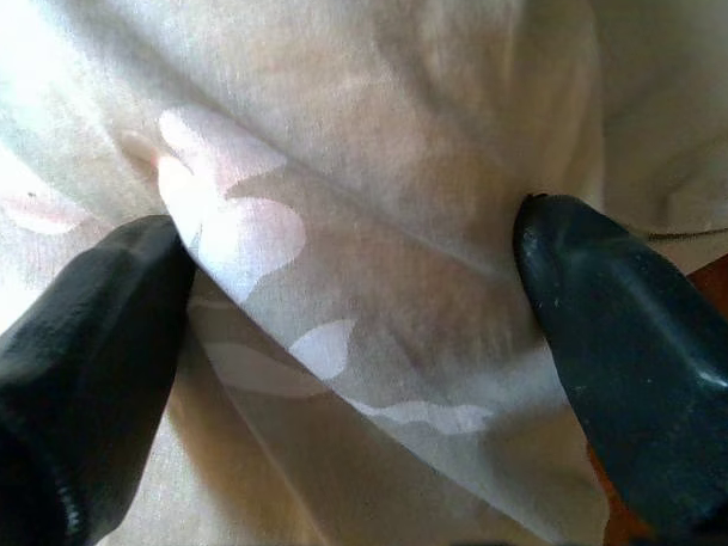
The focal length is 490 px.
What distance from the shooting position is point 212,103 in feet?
0.24

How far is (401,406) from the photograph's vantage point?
8.4 cm

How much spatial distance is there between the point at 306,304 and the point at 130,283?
26 mm

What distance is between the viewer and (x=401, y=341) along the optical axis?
0.08 m

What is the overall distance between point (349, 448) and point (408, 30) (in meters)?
0.07

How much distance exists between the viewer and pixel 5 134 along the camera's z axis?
83mm

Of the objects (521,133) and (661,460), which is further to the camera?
(521,133)

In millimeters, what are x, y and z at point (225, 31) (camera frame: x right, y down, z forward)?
(-21, -36, 70)

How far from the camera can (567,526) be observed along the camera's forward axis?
9.4 cm

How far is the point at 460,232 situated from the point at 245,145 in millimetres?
37

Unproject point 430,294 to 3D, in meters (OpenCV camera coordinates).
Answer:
(0.011, 0.004, 0.080)

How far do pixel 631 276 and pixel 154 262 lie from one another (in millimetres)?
69

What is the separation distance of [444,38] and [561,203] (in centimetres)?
3.4

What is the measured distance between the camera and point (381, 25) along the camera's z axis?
70 mm

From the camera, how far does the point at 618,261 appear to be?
0.225 ft

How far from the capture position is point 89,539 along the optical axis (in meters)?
0.06

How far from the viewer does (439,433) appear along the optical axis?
0.287ft

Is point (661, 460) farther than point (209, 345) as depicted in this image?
No

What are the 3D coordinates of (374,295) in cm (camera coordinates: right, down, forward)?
(0.2, 0.4, 7.6)

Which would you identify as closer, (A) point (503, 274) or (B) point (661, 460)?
(B) point (661, 460)
